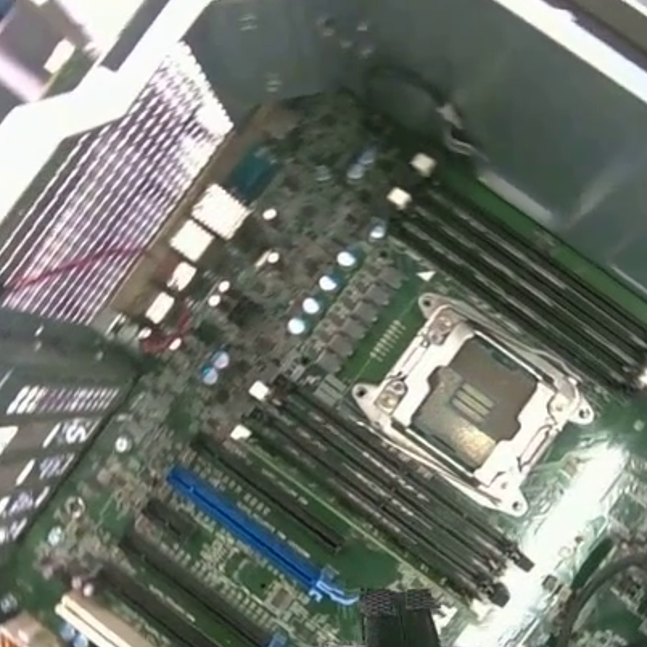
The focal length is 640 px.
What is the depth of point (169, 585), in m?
0.311
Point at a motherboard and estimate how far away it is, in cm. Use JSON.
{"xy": [396, 393], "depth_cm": 31.2}
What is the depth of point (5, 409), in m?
0.226
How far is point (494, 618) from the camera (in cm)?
30.7
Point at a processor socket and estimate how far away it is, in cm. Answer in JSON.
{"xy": [472, 403], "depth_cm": 31.2}
